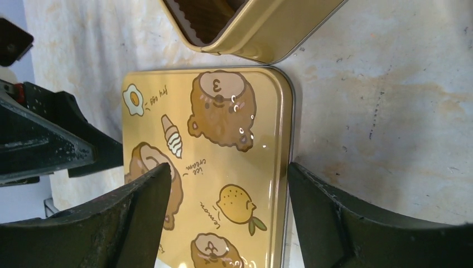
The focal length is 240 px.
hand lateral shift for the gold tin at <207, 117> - Left: 1.7 cm
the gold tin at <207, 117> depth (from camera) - 17.3 cm
